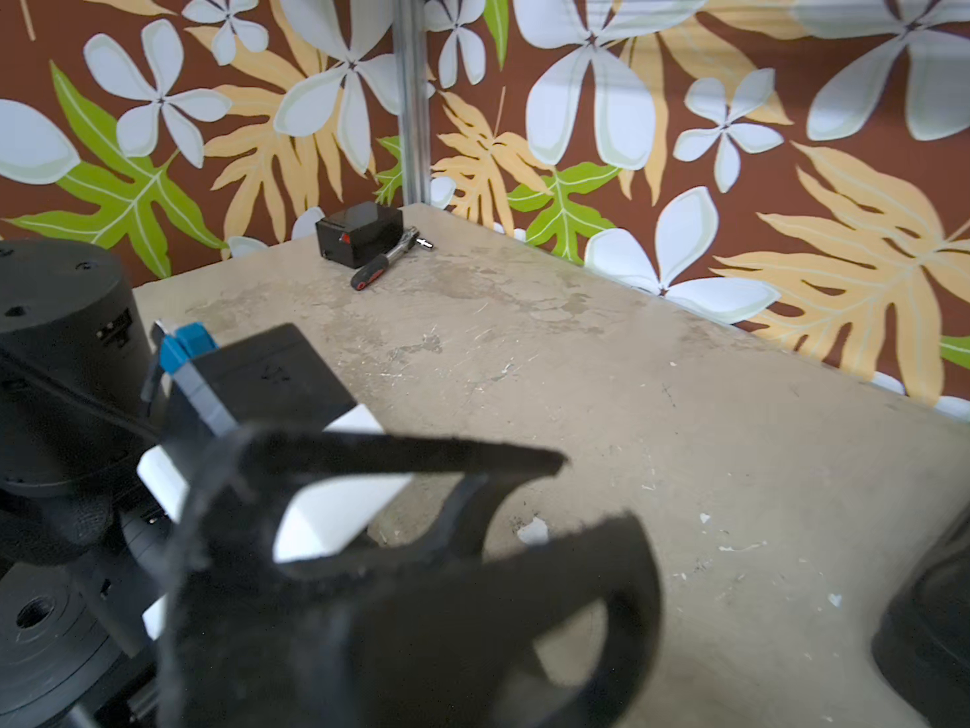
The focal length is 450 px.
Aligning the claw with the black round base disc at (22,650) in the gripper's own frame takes 21.0cm left and 11.9cm down.
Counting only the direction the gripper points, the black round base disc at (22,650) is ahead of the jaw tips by 8.3cm.
